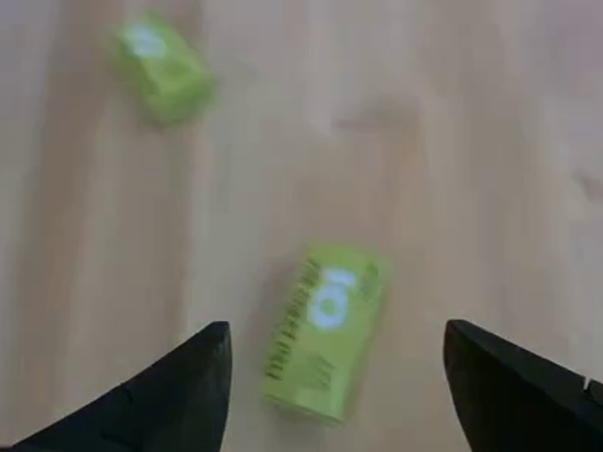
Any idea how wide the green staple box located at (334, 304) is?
2.7 centimeters.

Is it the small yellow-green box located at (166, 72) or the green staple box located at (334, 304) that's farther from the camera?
The small yellow-green box.

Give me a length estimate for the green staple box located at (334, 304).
5.2 centimeters.

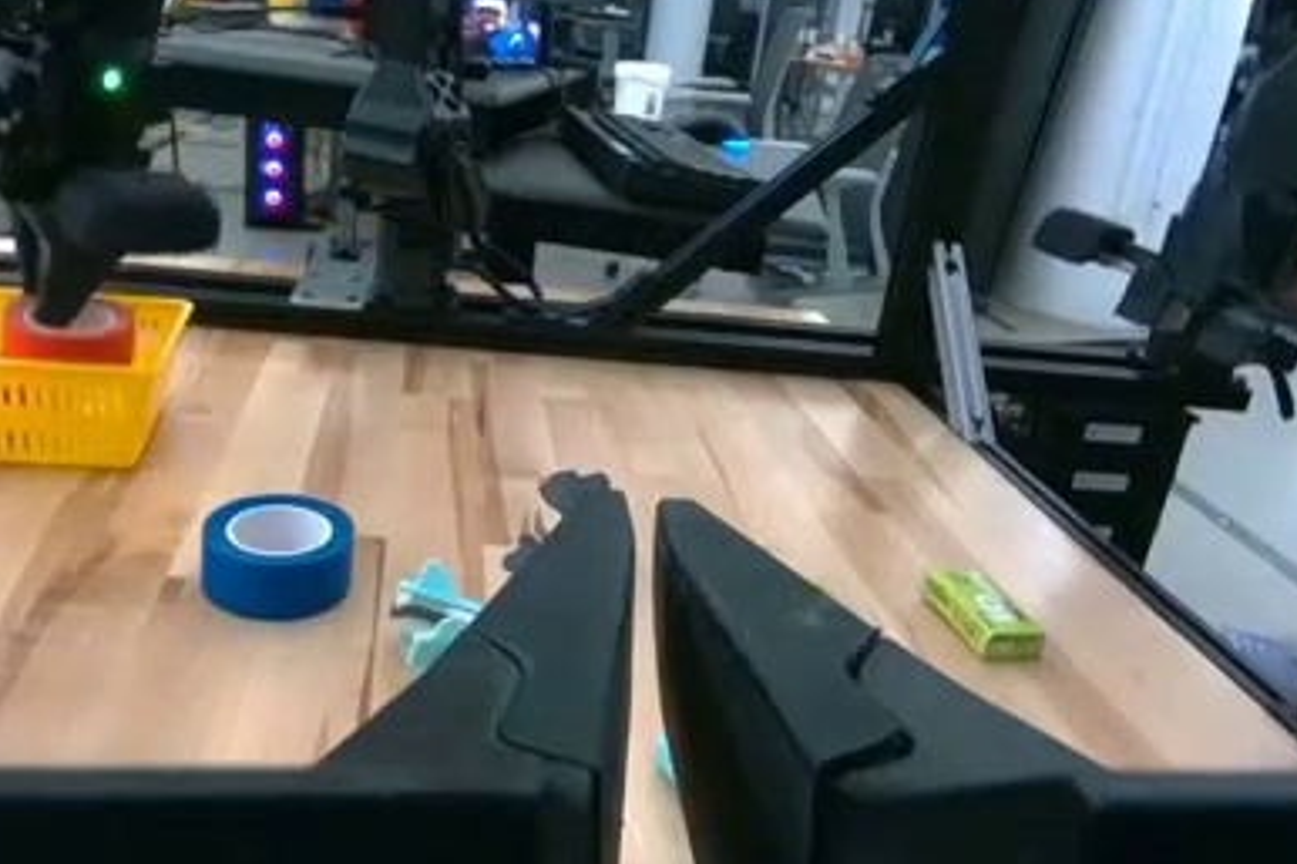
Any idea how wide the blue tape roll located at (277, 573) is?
6.5 centimeters.

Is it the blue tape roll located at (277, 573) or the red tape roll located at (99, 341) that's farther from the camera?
The red tape roll.

